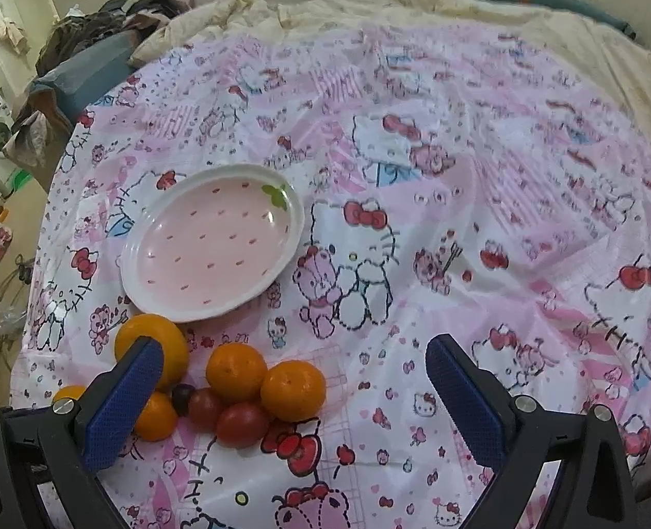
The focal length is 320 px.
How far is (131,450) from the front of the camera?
0.607ft

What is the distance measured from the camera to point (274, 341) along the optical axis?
0.24 metres

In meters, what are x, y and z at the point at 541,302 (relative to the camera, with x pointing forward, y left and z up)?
(0.229, -0.188, -0.035)

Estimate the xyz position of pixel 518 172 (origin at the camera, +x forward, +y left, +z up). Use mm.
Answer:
(300, -220, 98)

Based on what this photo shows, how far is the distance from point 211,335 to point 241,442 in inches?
3.98

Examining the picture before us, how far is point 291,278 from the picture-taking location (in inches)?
10.59

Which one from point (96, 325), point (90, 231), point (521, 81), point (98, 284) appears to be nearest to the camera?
point (96, 325)

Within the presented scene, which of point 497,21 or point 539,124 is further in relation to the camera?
point 497,21

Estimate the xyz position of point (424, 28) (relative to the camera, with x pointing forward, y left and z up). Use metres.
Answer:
(0.686, -0.301, 0.657)

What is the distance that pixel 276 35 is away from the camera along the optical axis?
2.401ft

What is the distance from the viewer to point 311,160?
0.37m

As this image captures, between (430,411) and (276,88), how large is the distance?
0.53 m

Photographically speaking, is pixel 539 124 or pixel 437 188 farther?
pixel 539 124

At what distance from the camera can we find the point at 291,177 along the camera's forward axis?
1.174ft

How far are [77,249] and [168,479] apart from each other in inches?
11.28

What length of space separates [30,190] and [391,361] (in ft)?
8.34

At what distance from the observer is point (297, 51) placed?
0.62 metres

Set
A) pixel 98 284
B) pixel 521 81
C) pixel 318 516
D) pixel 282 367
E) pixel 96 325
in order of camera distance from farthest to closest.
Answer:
pixel 521 81
pixel 98 284
pixel 96 325
pixel 282 367
pixel 318 516

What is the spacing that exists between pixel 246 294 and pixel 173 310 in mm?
69

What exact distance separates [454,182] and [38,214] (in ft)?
6.71

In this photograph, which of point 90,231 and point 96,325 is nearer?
point 96,325

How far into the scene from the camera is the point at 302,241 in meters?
0.29

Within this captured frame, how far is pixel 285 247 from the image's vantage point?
0.932 ft
